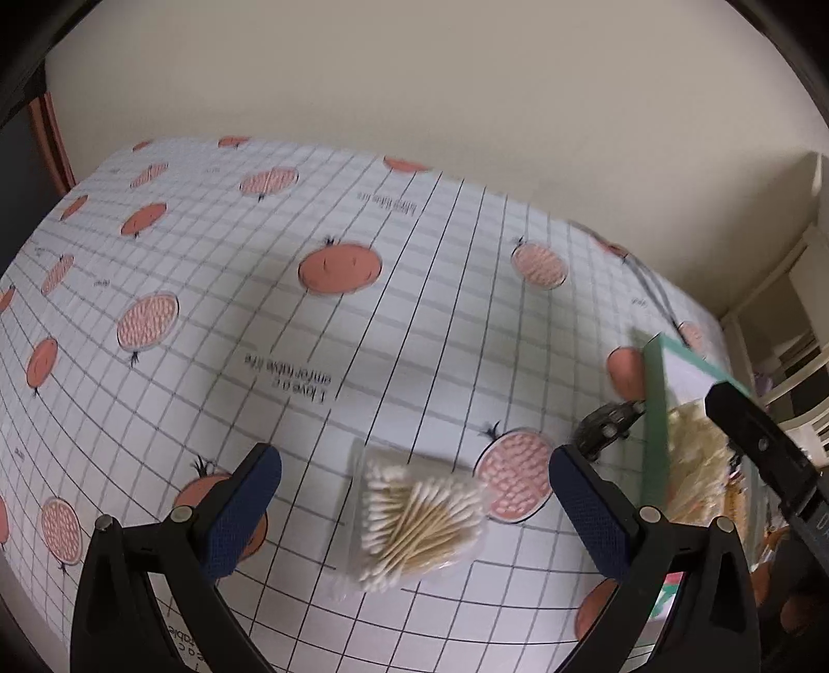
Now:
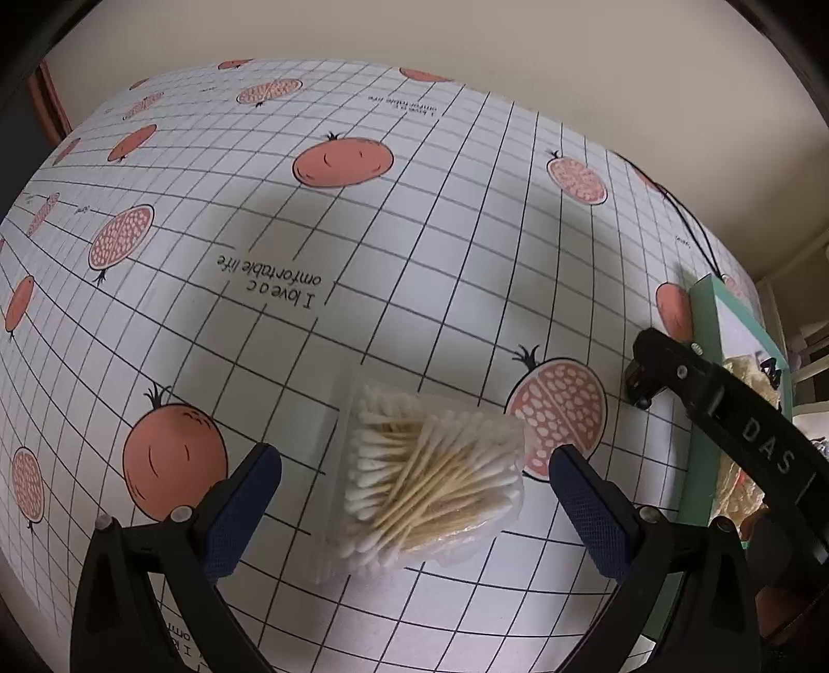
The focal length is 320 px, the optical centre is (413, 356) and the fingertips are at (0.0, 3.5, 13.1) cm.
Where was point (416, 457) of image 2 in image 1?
[408, 509]
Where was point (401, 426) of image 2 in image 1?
[397, 489]
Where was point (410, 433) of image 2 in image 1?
[404, 493]
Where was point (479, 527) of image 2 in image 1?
[455, 554]
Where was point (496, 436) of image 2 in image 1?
[465, 492]
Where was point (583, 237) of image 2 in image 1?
[540, 322]
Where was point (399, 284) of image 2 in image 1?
[391, 380]
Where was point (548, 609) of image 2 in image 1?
[521, 621]
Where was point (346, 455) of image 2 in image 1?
[359, 511]
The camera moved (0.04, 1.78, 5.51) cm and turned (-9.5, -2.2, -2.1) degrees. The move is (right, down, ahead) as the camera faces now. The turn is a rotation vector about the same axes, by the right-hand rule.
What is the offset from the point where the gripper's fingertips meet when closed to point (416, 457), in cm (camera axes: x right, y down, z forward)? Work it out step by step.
In image 1: (408, 509)
Lens distortion: small
With the camera's turn undone = (408, 509) rotated by (9.5, 2.2, 2.1) degrees = (416, 448)
Shift in y = 448 - 457 = -9 px, too small to triangulate
Depth ~ 11.1 cm
Right of the camera = (x - centre x) * depth / focal length = (416 - 413) * 11.1 / 320 = 0.1 cm
Down from the camera = (y - centre y) * depth / focal length = (457 - 356) * 11.1 / 320 = 3.5 cm
From the fingertips = (right, down, depth) - fingertips = (0.1, 3.5, 11.1) - (0.0, 3.5, 13.1) = (0.1, 0.0, -2.0) cm
Would the fingertips close on that exact spot? yes
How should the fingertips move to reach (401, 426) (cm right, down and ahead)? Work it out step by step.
In image 1: (397, 489)
Lens distortion: small
With the camera's turn undone = (397, 489) rotated by (9.5, 2.2, 2.1) degrees = (406, 430)
Shift in x = 406 - 401 = 5 px, too small to triangulate
Depth ~ 11.9 cm
Right of the camera = (x - centre x) * depth / focal length = (401 - 413) * 11.9 / 320 = -0.4 cm
Down from the camera = (y - centre y) * depth / focal length = (426 - 356) * 11.9 / 320 = 2.6 cm
From the fingertips = (right, down, depth) - fingertips = (-0.4, 2.6, 11.9) - (0.0, 3.5, 13.1) = (-0.4, -0.9, -1.2) cm
Would the fingertips close on that exact spot? maybe
